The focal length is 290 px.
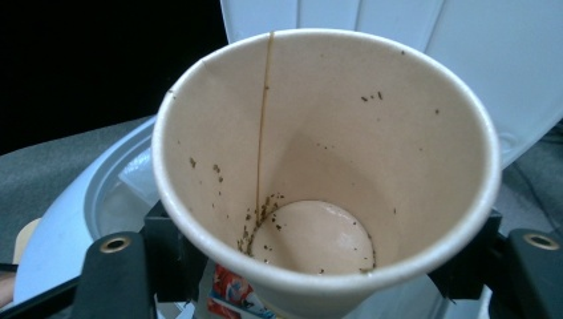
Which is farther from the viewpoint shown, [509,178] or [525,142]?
[509,178]

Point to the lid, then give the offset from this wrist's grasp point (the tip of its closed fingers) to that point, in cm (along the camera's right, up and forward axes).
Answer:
(465,60), offset (6.2, 4.5, -0.2)

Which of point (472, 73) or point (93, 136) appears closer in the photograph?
point (472, 73)

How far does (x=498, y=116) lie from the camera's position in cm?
11.2

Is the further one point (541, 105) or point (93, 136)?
point (93, 136)

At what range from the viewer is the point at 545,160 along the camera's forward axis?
1.345 m

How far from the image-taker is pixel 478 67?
0.357 feet

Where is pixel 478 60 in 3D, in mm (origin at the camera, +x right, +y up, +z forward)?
(74, 37, 108)

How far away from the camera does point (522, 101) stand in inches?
4.11

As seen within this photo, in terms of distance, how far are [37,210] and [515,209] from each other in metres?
1.971

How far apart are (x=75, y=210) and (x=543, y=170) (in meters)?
1.738

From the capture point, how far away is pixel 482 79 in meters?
0.110

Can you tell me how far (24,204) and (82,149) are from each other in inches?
13.10

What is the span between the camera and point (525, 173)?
4.230 ft

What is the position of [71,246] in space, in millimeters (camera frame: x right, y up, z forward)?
(-89, -37, 121)

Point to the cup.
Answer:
(319, 165)

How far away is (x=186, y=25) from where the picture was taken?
4.188 feet

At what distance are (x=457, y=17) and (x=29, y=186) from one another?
1.673 metres

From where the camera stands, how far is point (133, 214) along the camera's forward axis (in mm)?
173
